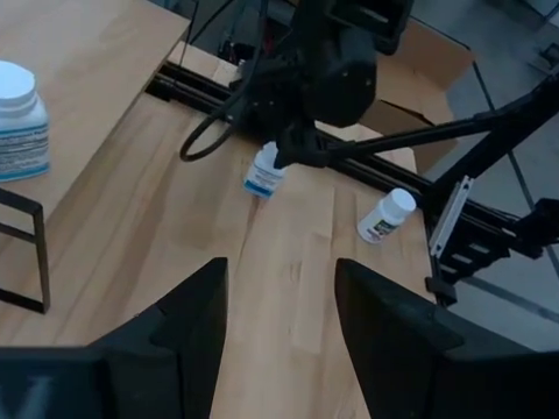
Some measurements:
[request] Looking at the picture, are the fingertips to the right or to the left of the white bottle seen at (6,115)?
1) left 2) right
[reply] 2) right
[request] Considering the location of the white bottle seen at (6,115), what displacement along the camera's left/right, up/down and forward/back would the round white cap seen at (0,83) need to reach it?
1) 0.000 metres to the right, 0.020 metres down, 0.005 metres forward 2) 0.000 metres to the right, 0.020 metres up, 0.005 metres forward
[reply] 1) 0.000 metres to the right, 0.020 metres down, 0.005 metres forward
